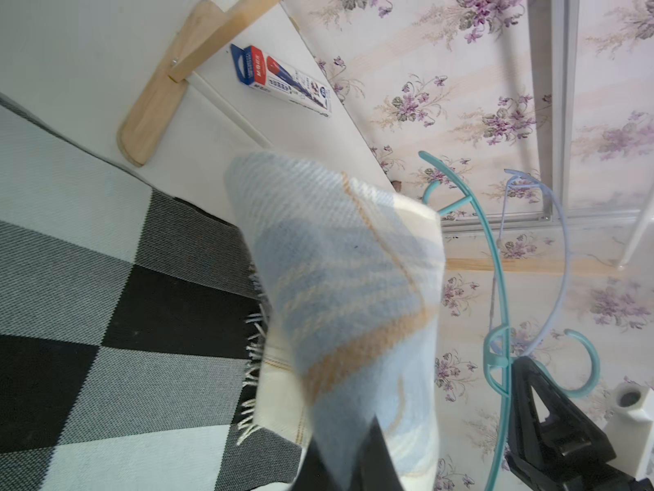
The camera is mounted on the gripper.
In real life, the small box is about 18.6 centimetres long.
In camera coordinates, the small box has a depth of 40.7 centimetres.
